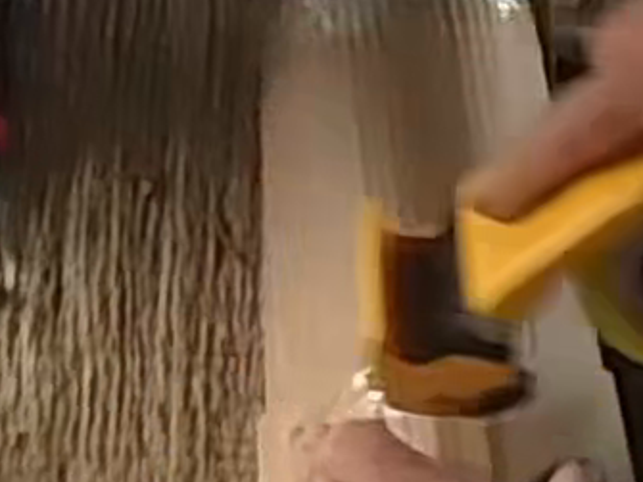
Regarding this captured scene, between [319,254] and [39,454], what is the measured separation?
16.0cm

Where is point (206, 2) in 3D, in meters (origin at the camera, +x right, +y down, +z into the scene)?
(-0.060, -0.125, 0.726)

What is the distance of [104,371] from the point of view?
2.104 feet

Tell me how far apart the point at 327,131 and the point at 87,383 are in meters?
0.17

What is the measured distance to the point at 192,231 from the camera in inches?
26.46

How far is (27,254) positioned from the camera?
664 millimetres

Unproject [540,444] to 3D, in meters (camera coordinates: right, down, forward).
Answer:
(0.081, 0.076, 0.522)

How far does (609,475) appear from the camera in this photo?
52.5 centimetres

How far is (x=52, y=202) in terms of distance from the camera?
673 millimetres

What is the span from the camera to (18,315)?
2.134ft

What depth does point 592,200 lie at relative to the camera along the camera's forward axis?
0.41 m

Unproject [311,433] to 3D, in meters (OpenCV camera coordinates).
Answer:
(-0.004, 0.073, 0.529)

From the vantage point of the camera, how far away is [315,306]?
0.57 m

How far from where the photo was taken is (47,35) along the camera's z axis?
28.29 inches
